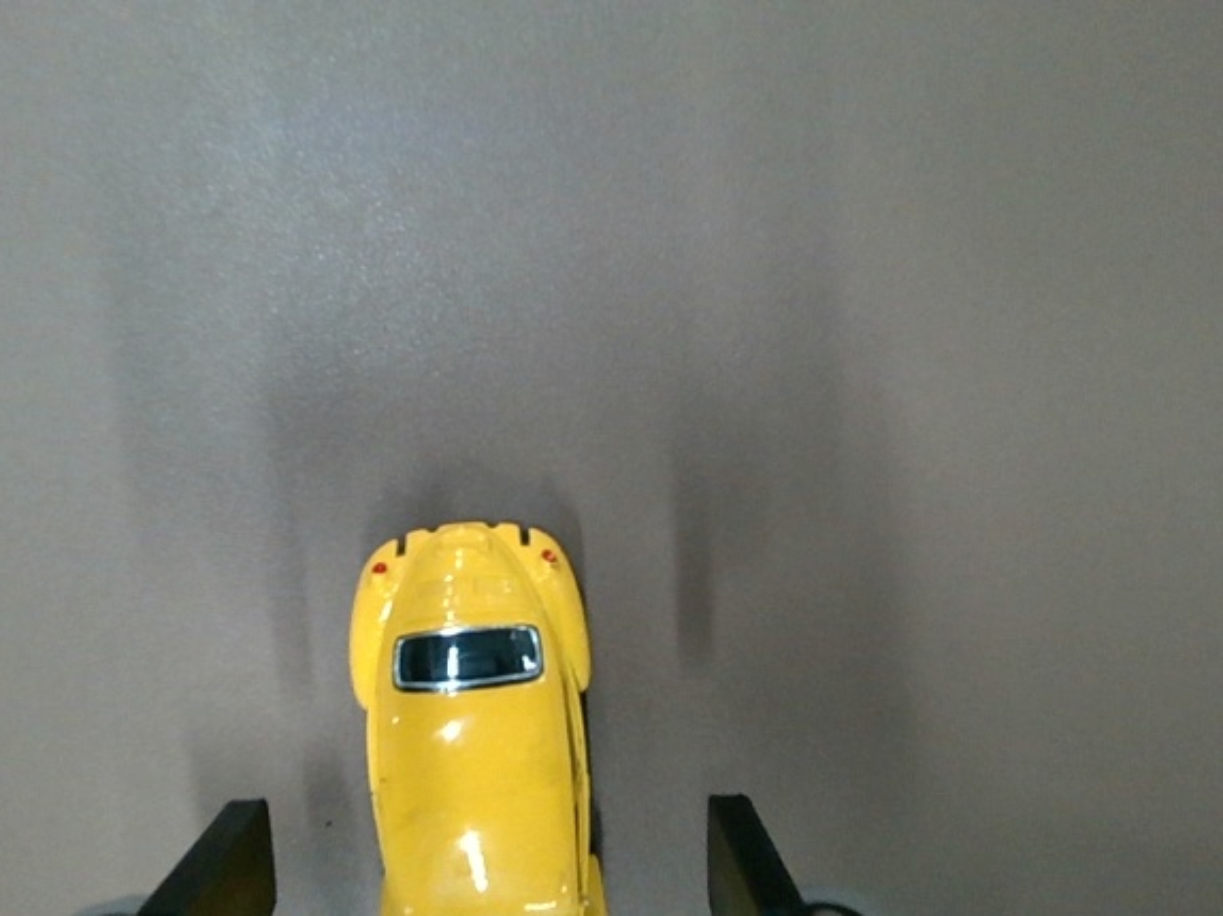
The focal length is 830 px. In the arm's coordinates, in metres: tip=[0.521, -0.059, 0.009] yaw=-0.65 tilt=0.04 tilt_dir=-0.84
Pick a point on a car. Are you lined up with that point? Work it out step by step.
Car: pixel (478, 789)
Spot straight below the gripper: (492, 814)
Error right in the picture ≈ -0.002 m
Error up in the picture ≈ 0.012 m
Picture right, in the arm's axes = (cos(yaw), sin(yaw)) = (cos(-0.65), sin(-0.65)) = (0.796, -0.605)
Picture up, in the arm's axes = (-sin(yaw), cos(yaw)) = (0.605, 0.796)
Move = error right · picture right + error up · picture up = -0.002 · (0.796, -0.605) + 0.012 · (0.605, 0.796) = (0.006, 0.011) m
New position = tip + move = (0.521, -0.059) + (0.006, 0.011) = (0.527, -0.048) m
Length of the move = √(0.006² + 0.011²) = 0.013 m
Lined up (within 0.02 m)? 0.013 < 0.02, so yes
